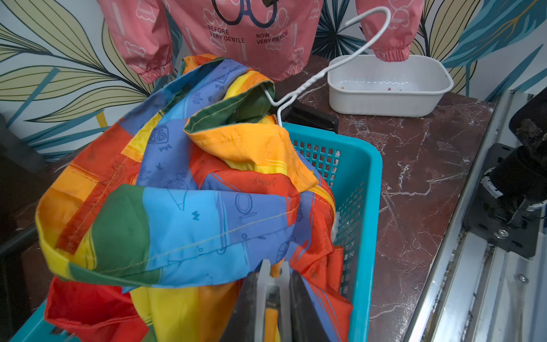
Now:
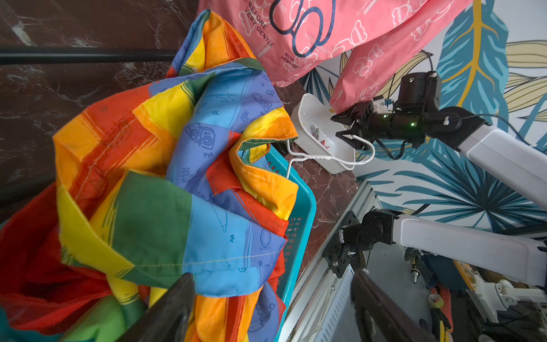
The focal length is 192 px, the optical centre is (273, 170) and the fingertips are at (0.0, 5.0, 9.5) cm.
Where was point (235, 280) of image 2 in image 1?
[211, 265]
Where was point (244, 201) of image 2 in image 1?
[222, 176]
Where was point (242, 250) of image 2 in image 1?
[217, 228]
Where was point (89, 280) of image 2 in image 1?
[120, 303]
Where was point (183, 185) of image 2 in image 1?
[143, 183]
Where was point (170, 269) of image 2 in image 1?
[137, 267]
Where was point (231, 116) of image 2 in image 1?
[182, 104]
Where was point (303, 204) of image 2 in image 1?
[361, 166]
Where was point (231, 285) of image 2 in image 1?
[205, 273]
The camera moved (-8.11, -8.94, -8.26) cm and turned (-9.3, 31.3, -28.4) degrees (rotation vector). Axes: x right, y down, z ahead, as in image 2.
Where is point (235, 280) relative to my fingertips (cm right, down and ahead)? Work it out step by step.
Match in image 1: (211, 265)
Lens distortion: small
Without the rotation = (211, 265) rotated by (9.3, -31.3, 28.4) degrees = (8, 176)
Shift in x = 8 − 235 = -227 px
Pixels from centre = 8 − 273 = -265 px
Depth = (focal length × move right − pixels from centre × move ahead) ÷ shift = (192 × (-8.11) − (-265) × (-8.26)) ÷ (-227) = (-1557.12 − 2188.9) ÷ (-227) = -3746.02 ÷ (-227) = 16.5 cm
Right of the camera ≈ -3.3 cm
Down from the camera ≈ 8.9 cm
Offset = (right, down, depth) − fingertips = (-3.3, 8.9, 16.5) − (0.0, 5.0, 9.5) = (-3.3, 3.9, 7.0) cm
Between the fingers? no
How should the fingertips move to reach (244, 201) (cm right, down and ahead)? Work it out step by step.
Match in image 1: (222, 176)
Lens distortion: small
Without the rotation = (222, 176) rotated by (9.3, -31.3, 28.4) degrees = (90, 72)
Shift in x = 90 − 244 = -154 px
Pixels from centre = 90 − 273 = -183 px
Depth = (focal length × move right − pixels from centre × move ahead) ÷ shift = (192 × (-8.11) − (-183) × (-8.26)) ÷ (-154) = (-1557.12 − 1511.58) ÷ (-154) = -3068.7 ÷ (-154) = 19.9 cm
Right of the camera ≈ -3.0 cm
Down from the camera ≈ 3.0 cm
Offset = (right, down, depth) − fingertips = (-3.0, 3.0, 19.9) − (0.0, 5.0, 9.5) = (-3.0, -2.0, 10.4) cm
Between the fingers? no
